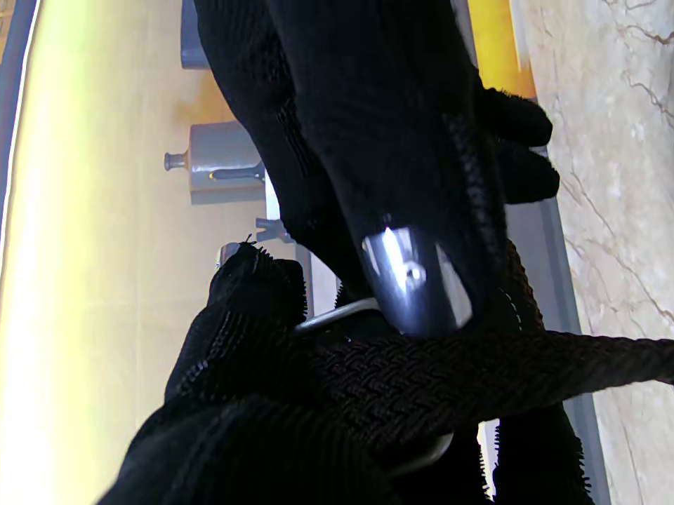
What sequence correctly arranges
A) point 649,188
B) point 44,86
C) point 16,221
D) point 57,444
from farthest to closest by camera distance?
1. point 44,86
2. point 16,221
3. point 57,444
4. point 649,188

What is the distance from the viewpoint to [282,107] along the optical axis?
9.7 centimetres

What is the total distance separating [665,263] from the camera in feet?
0.857

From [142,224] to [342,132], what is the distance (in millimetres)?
443

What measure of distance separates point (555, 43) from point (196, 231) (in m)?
0.435

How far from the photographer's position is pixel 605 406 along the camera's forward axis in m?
0.361

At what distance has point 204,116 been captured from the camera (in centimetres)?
47.5

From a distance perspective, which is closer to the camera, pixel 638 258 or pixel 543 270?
pixel 638 258

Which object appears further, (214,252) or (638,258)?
(214,252)

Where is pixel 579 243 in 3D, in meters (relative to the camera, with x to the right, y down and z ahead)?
(0.253, -0.010, 0.390)

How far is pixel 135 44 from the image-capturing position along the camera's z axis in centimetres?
50.7

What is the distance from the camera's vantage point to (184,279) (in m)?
0.428

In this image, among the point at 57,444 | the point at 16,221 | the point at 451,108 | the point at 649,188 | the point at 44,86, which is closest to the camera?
the point at 451,108

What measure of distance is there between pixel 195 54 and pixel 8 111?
24.4 centimetres

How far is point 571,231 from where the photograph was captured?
0.402m

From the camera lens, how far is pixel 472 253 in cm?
6.3

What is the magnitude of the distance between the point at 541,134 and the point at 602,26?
0.872 ft

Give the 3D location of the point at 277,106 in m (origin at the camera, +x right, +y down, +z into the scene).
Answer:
(-0.015, -0.036, 0.097)

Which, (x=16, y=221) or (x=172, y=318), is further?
(x=16, y=221)

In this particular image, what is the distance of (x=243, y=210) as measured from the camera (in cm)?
44.4

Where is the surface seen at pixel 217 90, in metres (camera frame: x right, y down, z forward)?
(-0.145, -0.199, 0.483)

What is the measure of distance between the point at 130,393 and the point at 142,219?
0.627 feet

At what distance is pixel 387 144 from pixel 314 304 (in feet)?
1.188
